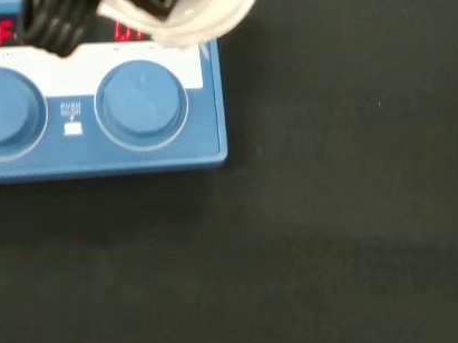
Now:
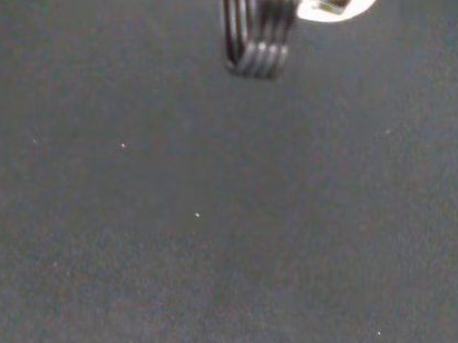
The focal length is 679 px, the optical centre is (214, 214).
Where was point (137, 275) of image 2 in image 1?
out of view
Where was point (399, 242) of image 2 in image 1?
out of view
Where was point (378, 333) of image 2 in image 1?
out of view
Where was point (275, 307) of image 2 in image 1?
out of view
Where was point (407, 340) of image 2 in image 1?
out of view
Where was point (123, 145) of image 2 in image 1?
out of view
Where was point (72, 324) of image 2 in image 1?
out of view
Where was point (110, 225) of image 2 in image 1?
out of view
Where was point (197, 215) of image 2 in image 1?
out of view
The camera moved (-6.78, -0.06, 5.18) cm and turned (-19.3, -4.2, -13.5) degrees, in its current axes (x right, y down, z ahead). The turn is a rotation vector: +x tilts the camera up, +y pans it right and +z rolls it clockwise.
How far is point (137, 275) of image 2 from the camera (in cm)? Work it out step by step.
Same point in image 1: out of view, so can't triangulate
Depth ≈ 23.8 cm
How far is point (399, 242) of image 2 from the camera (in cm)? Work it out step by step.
Same point in image 1: out of view, so can't triangulate
Depth ≈ 24.8 cm
